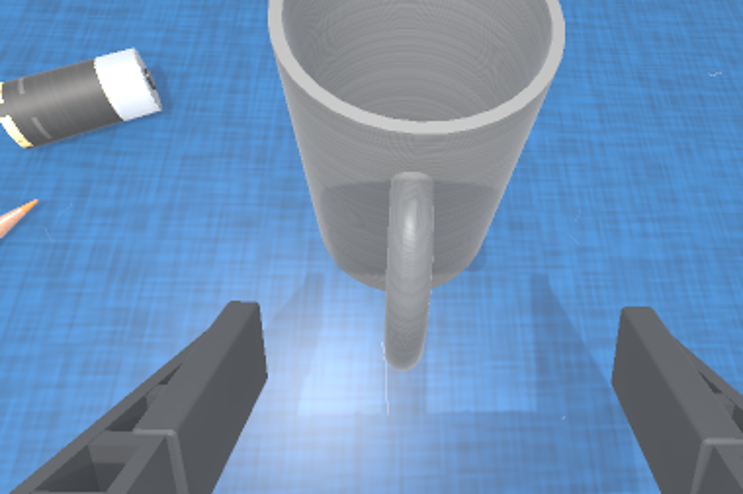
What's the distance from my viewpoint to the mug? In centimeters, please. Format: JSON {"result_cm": 17.9}
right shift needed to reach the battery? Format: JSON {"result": false}
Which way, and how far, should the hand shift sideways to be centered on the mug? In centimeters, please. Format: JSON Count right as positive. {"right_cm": -1.0}
